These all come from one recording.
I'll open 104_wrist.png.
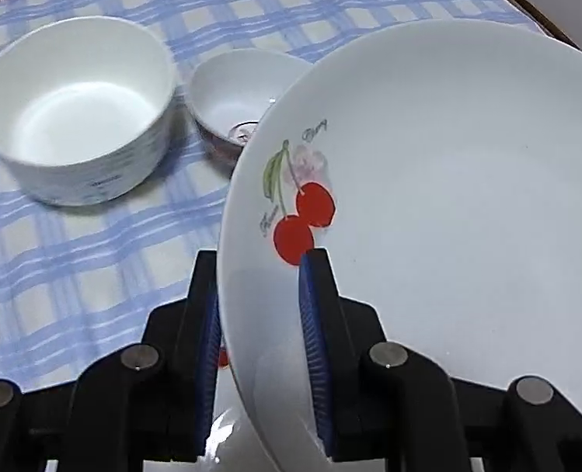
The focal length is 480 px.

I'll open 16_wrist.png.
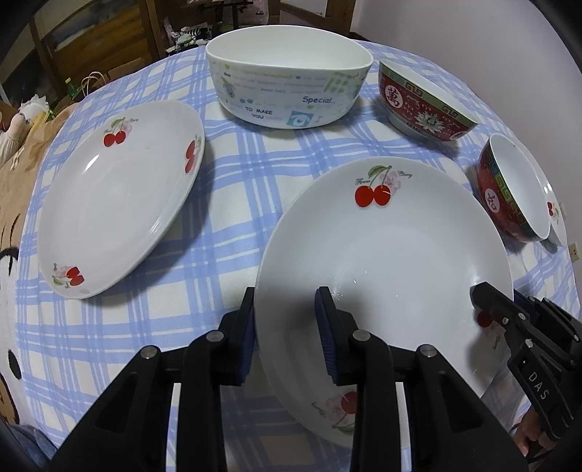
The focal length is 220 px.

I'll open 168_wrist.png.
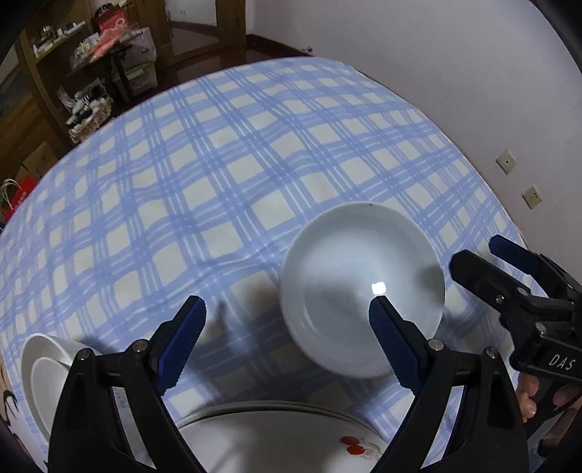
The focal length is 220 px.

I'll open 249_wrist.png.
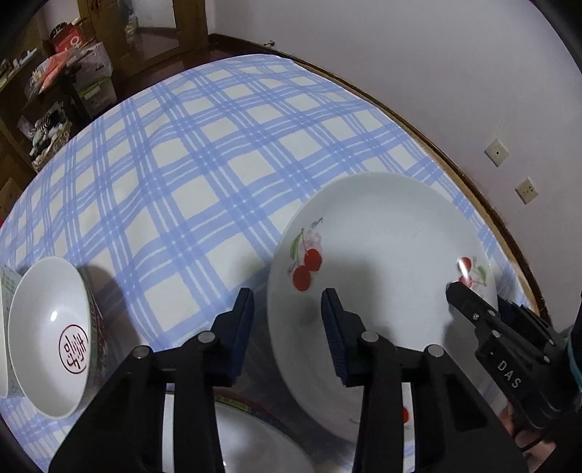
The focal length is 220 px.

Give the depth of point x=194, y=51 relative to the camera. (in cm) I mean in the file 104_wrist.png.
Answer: 39.8 centimeters.
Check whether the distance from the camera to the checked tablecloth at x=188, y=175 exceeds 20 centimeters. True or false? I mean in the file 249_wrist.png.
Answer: False.
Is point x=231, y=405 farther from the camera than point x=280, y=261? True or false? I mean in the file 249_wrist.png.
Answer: False.
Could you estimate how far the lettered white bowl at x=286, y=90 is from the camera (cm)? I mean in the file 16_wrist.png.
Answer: 13.0 centimeters.
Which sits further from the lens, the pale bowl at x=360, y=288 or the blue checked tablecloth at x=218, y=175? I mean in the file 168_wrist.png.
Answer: The blue checked tablecloth.
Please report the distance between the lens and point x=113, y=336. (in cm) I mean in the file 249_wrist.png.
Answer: 11.1 centimeters.
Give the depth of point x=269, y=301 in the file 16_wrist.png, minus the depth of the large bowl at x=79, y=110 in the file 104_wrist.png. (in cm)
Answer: -25.1 centimeters.
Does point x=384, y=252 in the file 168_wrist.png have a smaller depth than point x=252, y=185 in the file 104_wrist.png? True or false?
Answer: False.
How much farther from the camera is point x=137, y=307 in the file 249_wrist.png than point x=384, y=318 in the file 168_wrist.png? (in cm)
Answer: 3.0 centimeters.
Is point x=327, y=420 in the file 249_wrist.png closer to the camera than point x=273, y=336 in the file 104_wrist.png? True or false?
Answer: True.
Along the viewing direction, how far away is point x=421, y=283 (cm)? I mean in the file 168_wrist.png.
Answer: 14.1 centimeters.
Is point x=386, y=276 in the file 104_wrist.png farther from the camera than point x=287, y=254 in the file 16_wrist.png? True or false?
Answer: True.
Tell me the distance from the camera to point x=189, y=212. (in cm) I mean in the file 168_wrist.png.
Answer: 19.0 centimeters.
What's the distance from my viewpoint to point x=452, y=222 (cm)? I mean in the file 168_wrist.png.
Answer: 20.5 centimeters.
